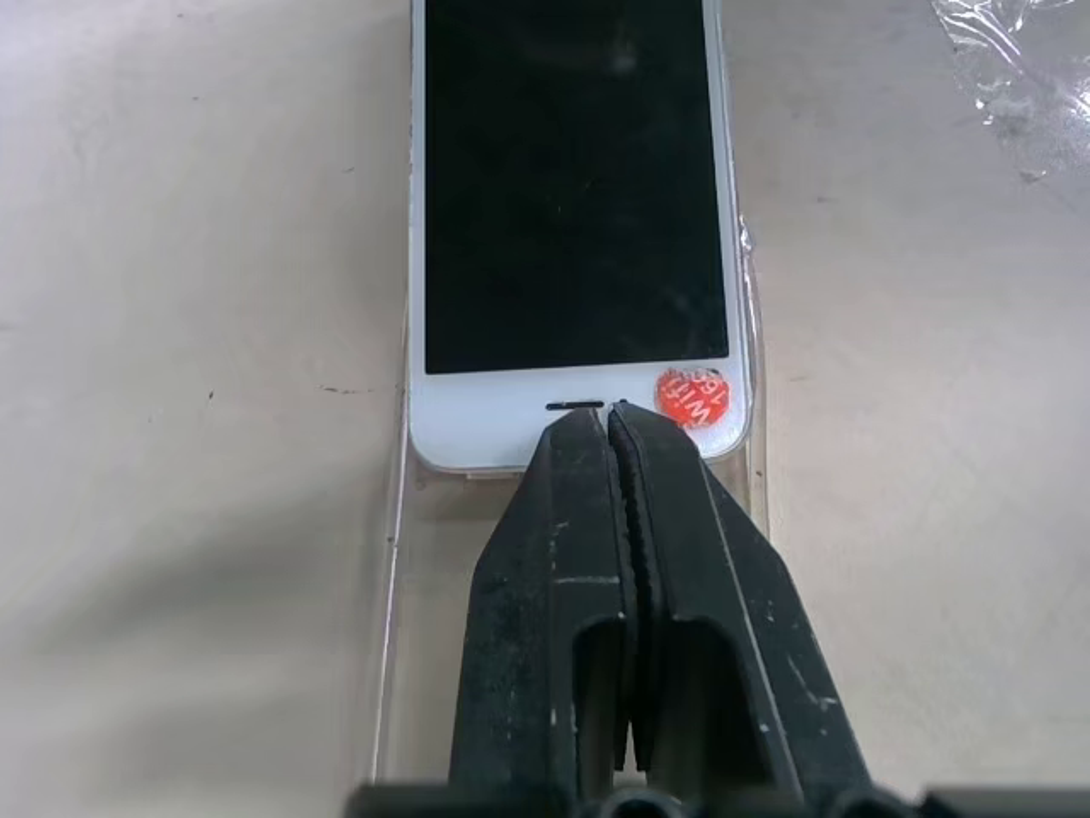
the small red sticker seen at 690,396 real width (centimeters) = 1.1
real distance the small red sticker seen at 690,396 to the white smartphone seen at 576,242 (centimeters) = 3.1
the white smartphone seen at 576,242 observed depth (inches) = 4.3
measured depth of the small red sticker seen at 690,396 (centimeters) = 10.4
